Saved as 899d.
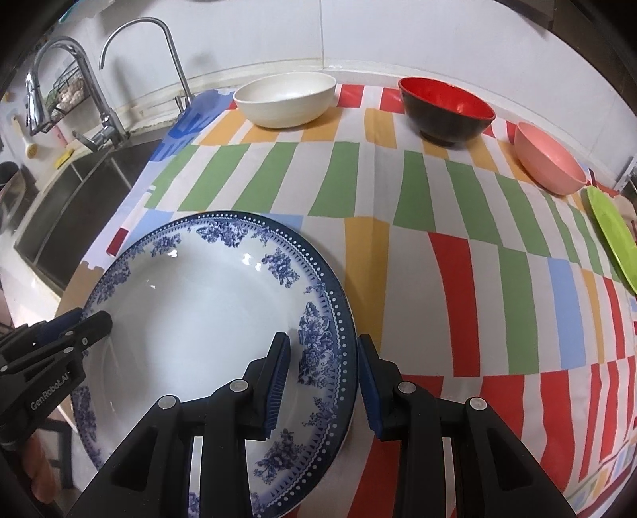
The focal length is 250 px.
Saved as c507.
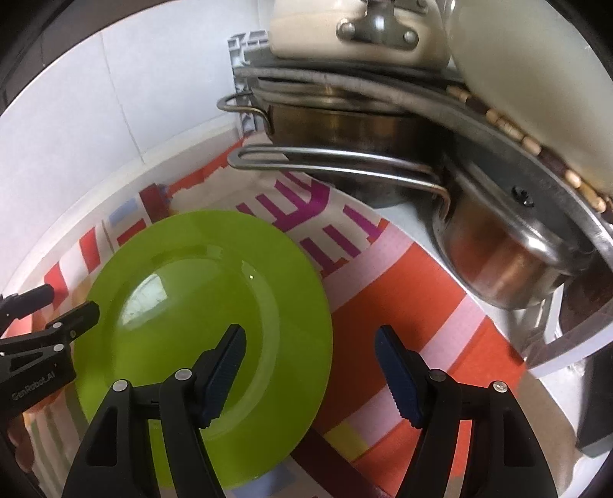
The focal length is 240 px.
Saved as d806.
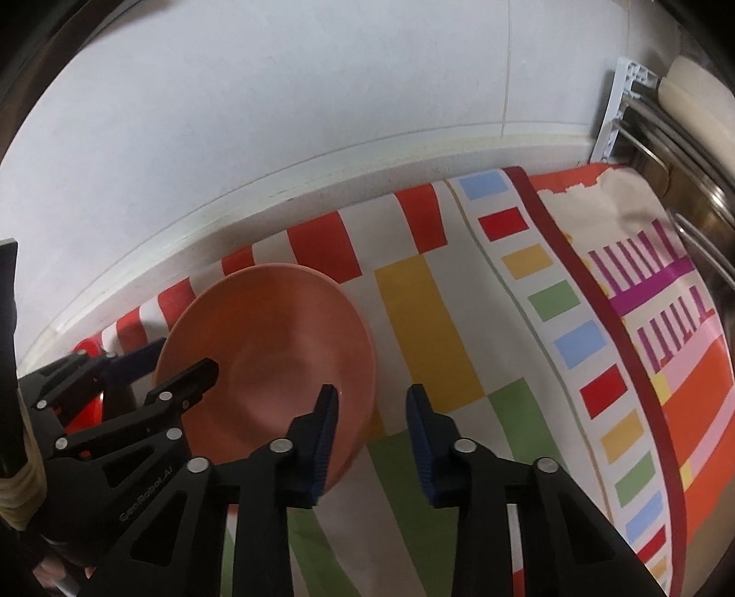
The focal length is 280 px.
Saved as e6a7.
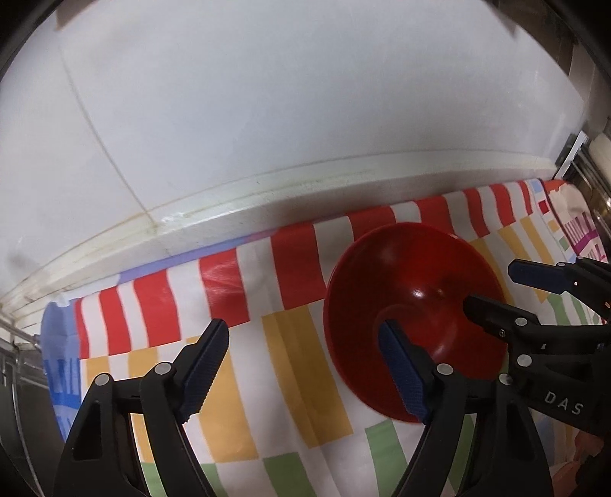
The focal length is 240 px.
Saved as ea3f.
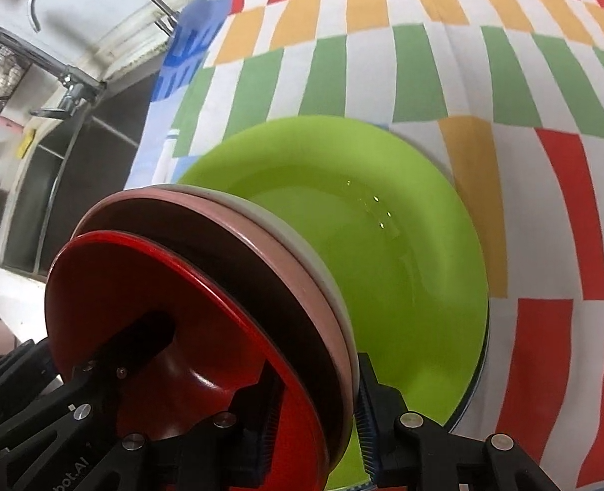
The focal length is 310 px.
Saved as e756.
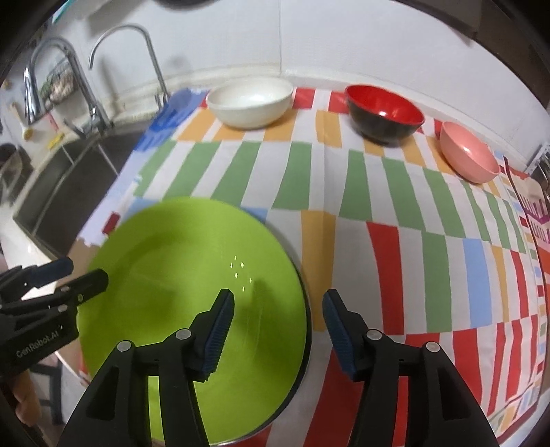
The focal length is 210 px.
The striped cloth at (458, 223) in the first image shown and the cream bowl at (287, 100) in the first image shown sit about 0.20 m from each other.
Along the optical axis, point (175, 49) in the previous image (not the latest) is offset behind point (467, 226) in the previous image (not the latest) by 0.19 m.
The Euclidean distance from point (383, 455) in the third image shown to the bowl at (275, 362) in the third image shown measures 0.08 m.
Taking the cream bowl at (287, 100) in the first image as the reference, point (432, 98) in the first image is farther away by 0.03 m.
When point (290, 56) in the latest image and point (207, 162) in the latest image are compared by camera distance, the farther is point (290, 56) in the latest image.
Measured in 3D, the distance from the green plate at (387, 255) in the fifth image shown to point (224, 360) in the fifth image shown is 0.09 m.
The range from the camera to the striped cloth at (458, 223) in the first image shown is 0.18 m.
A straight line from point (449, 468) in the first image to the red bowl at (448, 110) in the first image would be 0.29 m long.
